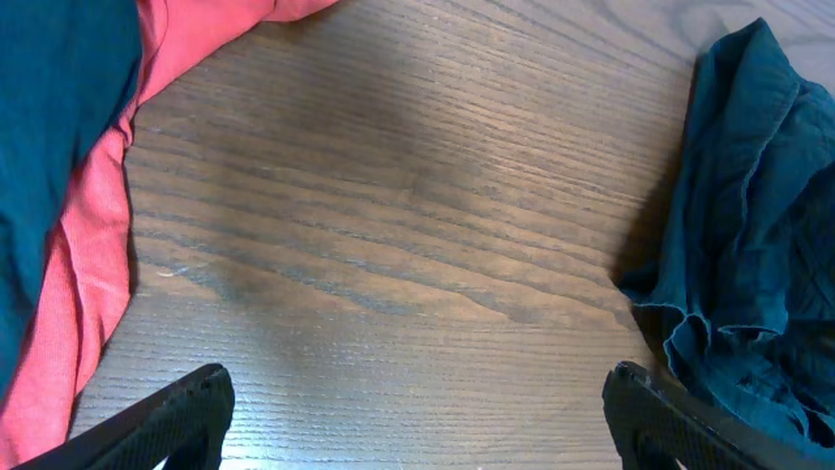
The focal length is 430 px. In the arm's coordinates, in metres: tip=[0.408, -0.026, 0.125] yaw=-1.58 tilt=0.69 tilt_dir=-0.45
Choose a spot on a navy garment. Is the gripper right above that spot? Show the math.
Navy garment: pixel (71, 41)
Going straight down, the gripper lands at: (331, 337)
Gap right in the picture ≈ -0.114 m
Gap up in the picture ≈ 0.121 m
Picture right, in the arm's axes = (cos(yaw), sin(yaw)) = (cos(-1.58), sin(-1.58)) = (-0.009, -1.000)
Picture up, in the arm's axes = (-sin(yaw), cos(yaw)) = (1.000, -0.009)
Move = gap right × picture right + gap up × picture up = -0.114 × (-0.009, -1.000) + 0.121 × (1.000, -0.009) = (0.122, 0.113) m
New position = tip + move = (0.408, -0.026) + (0.122, 0.113) = (0.530, 0.087) m
Length of the move = √(0.122² + 0.113²) = 0.166 m
Lined up (within 0.02 m)? 0.166 ≥ 0.02, so no
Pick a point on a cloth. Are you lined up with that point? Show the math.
Cloth: pixel (737, 286)
Going straight down, the gripper lands at: (331, 337)
Gap right in the picture ≈ 0.255 m
Gap up in the picture ≈ 0.031 m
Picture right, in the arm's axes = (cos(yaw), sin(yaw)) = (cos(-1.58), sin(-1.58)) = (-0.009, -1.000)
Picture up, in the arm's axes = (-sin(yaw), cos(yaw)) = (1.000, -0.009)
Move = gap right × picture right + gap up × picture up = 0.255 × (-0.009, -1.000) + 0.031 × (1.000, -0.009) = (0.029, -0.255) m
New position = tip + move = (0.408, -0.026) + (0.029, -0.255) = (0.437, -0.281) m
Length of the move = √(0.029² + (-0.255)²) = 0.257 m
Lined up (within 0.02 m)? 0.257 ≥ 0.02, so no
